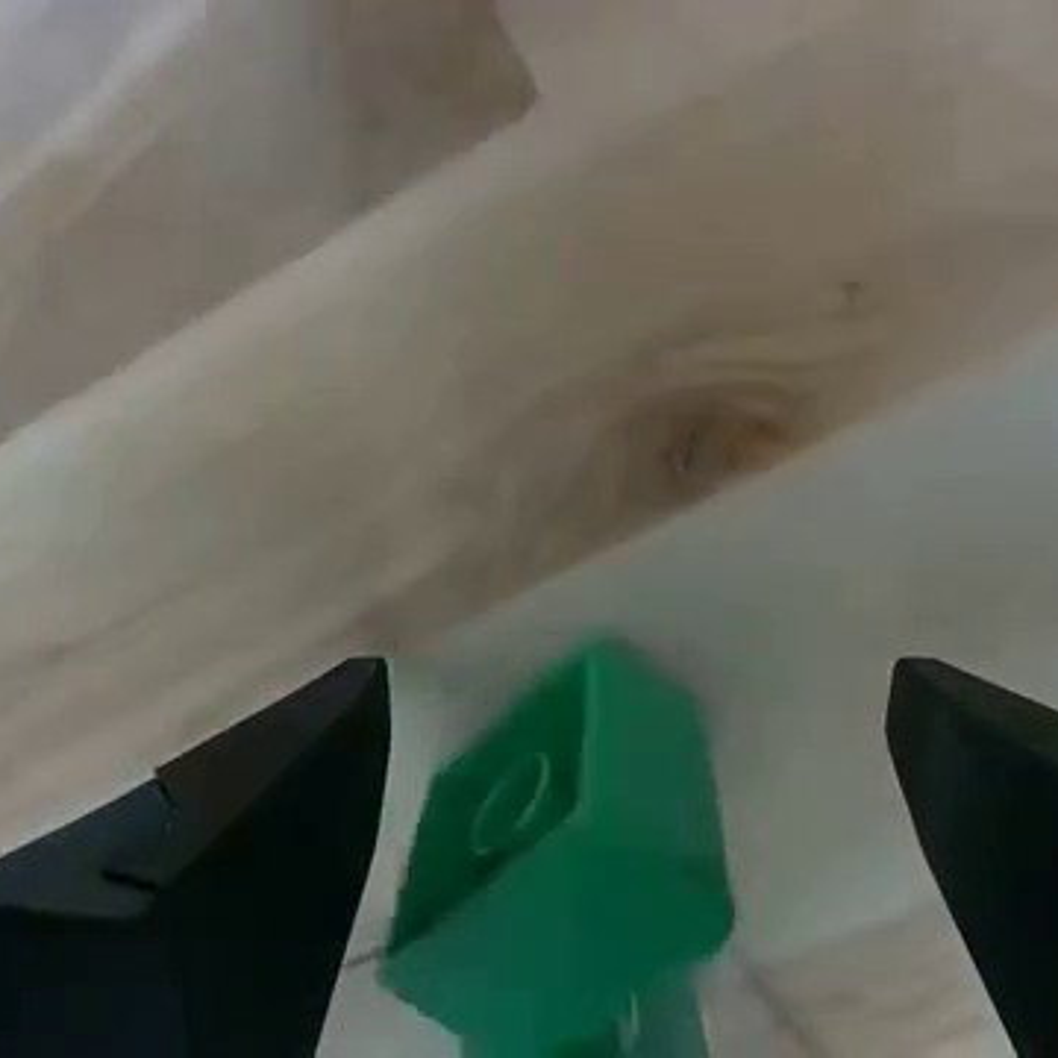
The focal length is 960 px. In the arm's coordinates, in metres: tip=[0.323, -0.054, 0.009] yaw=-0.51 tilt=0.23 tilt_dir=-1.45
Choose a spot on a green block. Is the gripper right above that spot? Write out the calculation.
Green block: at (571, 853)
Where the gripper would land: (631, 703)
Gap right in the picture ≈ -0.011 m
Gap up in the picture ≈ 0.001 m
Picture right, in the arm's axes = (cos(yaw), sin(yaw)) = (cos(-0.51), sin(-0.51)) = (0.873, -0.488)
Picture up, in the arm's axes = (-sin(yaw), cos(yaw)) = (0.488, 0.873)
Move = gap right * picture right + gap up * picture up = -0.011 * (0.873, -0.488) + 0.001 * (0.488, 0.873) = (-0.009, 0.006) m
Target = tip + move = (0.323, -0.054) + (-0.009, 0.006) = (0.314, -0.048) m
Distance to move = sqrt((-0.009)^2 + 0.006^2) = 0.011 m
Lined up (within 0.02 m)? 0.011 < 0.02, so yes
